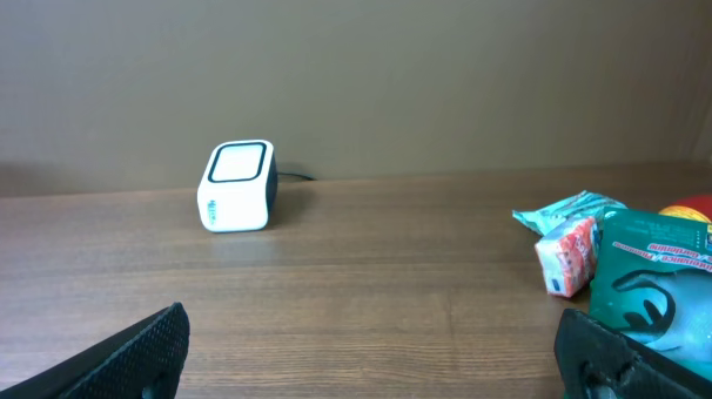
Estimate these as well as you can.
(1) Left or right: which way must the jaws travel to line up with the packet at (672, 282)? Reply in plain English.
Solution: The packet at (672, 282) lies to the gripper's right.
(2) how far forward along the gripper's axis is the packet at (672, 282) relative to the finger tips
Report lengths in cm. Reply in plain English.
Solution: Along the gripper's pointing direction, the packet at (672, 282) lies ahead of the fingertips by 17.8 centimeters.
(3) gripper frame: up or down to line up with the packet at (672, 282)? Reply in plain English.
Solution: In gripper coordinates, pointing straight at the packet at (672, 282) requires the gripper to move down.
